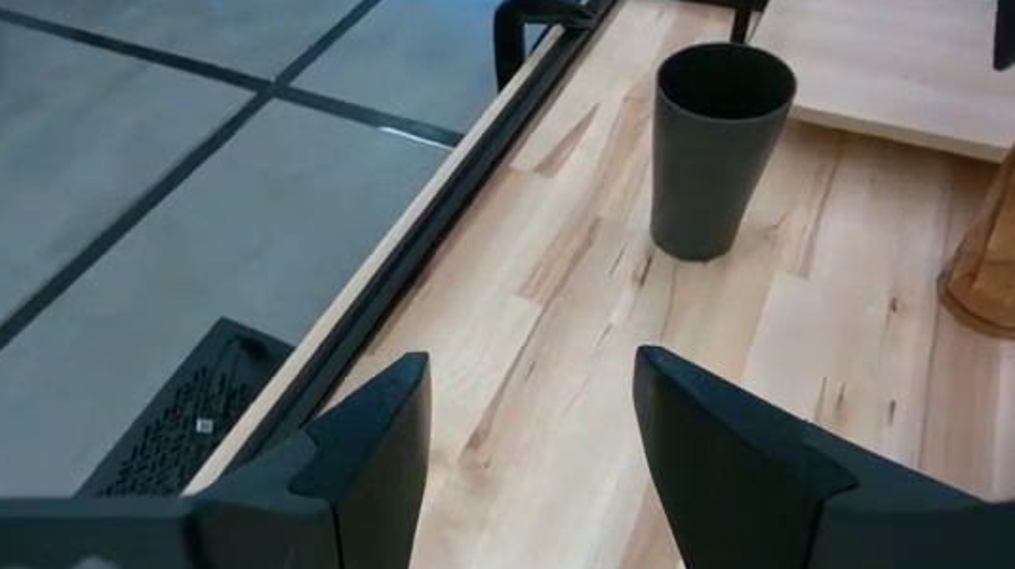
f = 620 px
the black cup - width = 0.064 m
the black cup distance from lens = 0.391 m
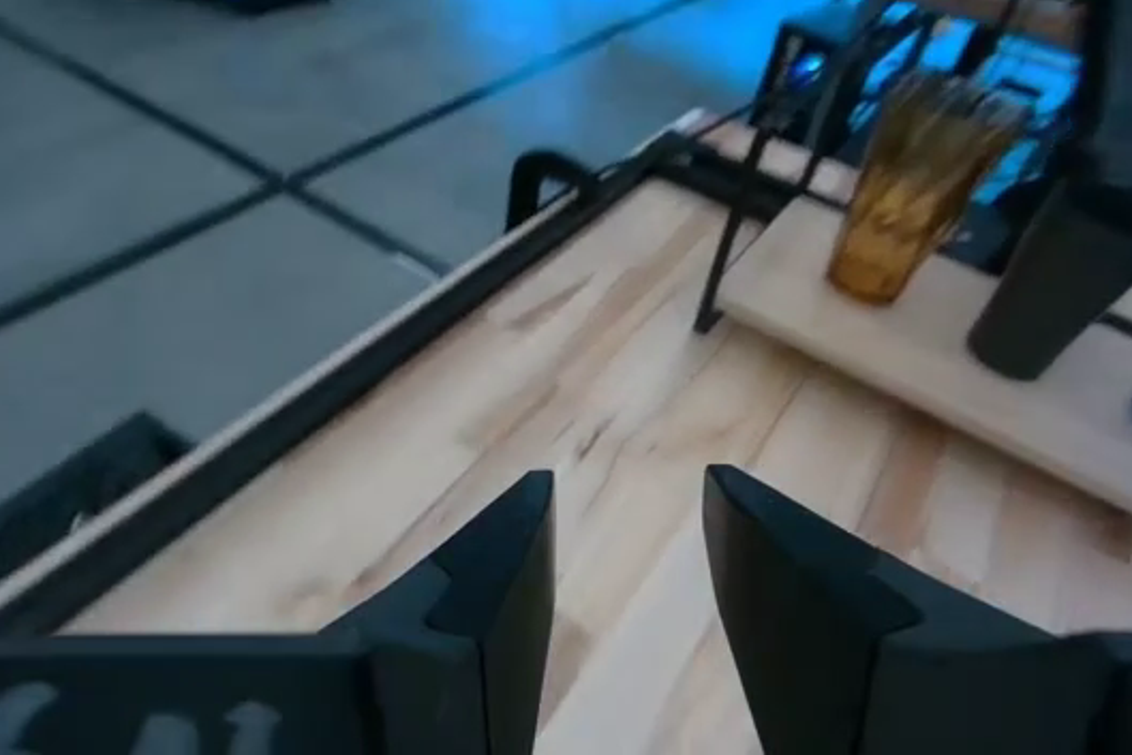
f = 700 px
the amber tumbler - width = 0.078 m
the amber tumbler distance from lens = 0.460 m
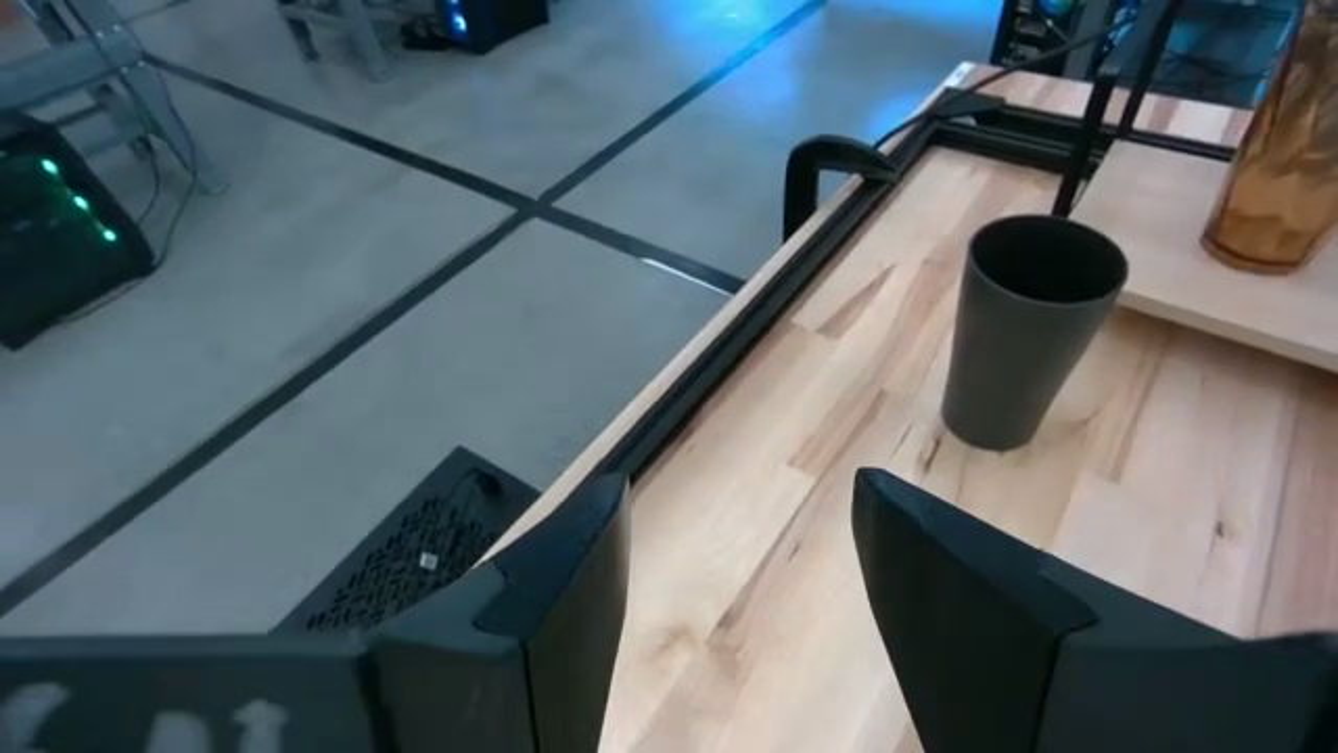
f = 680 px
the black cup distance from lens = 0.391 m
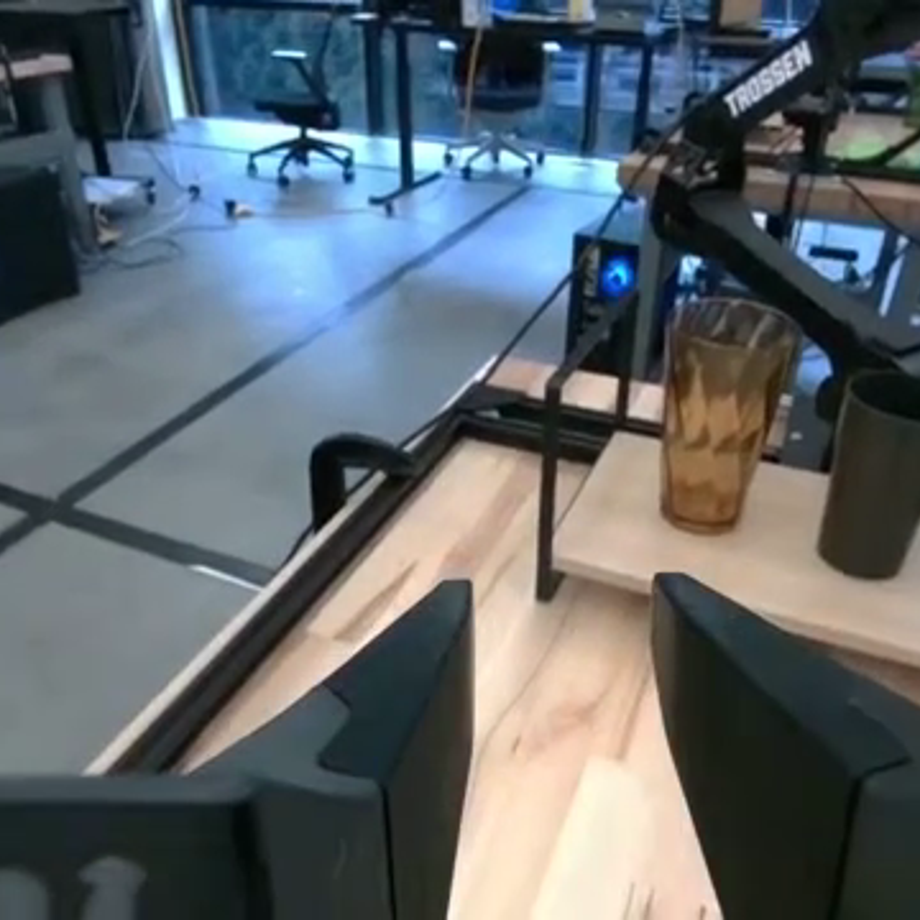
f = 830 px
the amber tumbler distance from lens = 0.595 m
